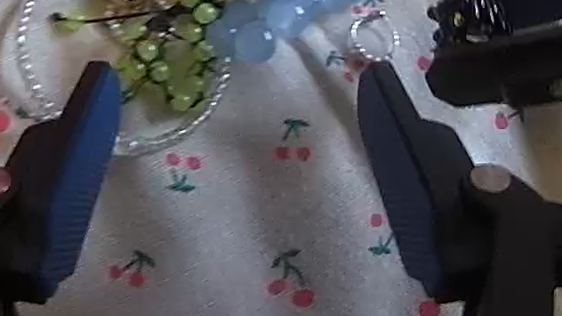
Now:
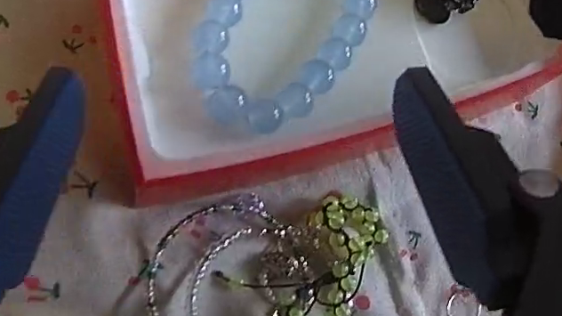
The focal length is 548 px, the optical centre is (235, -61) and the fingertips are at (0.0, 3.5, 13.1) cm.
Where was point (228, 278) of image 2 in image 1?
[67, 18]
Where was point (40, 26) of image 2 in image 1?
out of view
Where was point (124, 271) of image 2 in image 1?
out of view
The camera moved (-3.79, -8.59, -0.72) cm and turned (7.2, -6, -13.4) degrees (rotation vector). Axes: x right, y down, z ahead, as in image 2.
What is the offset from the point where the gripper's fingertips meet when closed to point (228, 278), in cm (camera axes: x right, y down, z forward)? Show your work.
Same point in image 1: (67, 18)
Lens distortion: too large to triangulate
Depth ≈ 16.5 cm
Right of the camera ≈ -0.2 cm
Down from the camera ≈ 11.8 cm
From the fingertips = (right, down, depth) − fingertips = (-0.2, 11.8, 16.5) − (0.0, 3.5, 13.1) = (-0.2, 8.3, 3.4) cm
Between the fingers? no
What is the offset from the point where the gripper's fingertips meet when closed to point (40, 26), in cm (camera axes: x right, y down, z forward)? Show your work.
Same point in image 1: out of view, so can't triangulate
Depth ≈ 19.1 cm
Right of the camera ≈ -7.2 cm
Down from the camera ≈ 3.2 cm
From the fingertips = (right, down, depth) − fingertips = (-7.2, 3.2, 19.1) − (0.0, 3.5, 13.1) = (-7.2, -0.3, 6.0) cm
Between the fingers? no
